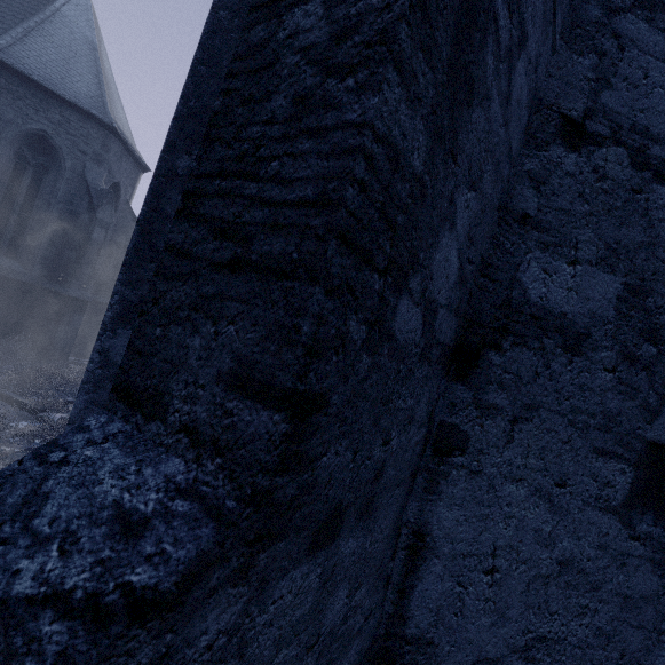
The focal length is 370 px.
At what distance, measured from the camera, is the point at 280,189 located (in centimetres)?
90

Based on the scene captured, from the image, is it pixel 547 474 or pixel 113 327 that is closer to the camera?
pixel 547 474

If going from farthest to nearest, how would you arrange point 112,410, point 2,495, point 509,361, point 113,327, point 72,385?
1. point 72,385
2. point 113,327
3. point 509,361
4. point 112,410
5. point 2,495

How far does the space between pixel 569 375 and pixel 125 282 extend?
4.15 m

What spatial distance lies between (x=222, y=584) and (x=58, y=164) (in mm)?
13755

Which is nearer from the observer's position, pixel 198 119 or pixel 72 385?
pixel 198 119

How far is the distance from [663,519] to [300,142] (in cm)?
282

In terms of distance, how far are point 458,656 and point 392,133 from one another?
2.49 metres

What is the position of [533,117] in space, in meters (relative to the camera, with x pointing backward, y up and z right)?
(-2.09, 1.22, 1.15)

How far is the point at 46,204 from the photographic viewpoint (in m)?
10.8

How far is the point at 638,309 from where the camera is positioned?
2122 millimetres

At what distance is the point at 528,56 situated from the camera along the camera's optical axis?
1.77m

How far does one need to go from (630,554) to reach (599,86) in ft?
8.98

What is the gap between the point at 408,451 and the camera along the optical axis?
1.60m

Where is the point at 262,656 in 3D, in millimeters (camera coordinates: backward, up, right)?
(-930, -838, -179)

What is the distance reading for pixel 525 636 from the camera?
1953 millimetres

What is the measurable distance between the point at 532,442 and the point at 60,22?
54.4ft

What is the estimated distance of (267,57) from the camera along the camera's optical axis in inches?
42.7

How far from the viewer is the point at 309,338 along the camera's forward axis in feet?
2.56

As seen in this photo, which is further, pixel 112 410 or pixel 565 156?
pixel 565 156

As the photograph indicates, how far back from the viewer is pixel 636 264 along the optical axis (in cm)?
213

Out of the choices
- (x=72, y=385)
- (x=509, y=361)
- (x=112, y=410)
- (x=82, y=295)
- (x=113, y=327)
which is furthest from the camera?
(x=82, y=295)

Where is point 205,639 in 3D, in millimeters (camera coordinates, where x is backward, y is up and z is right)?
(-728, -618, -255)
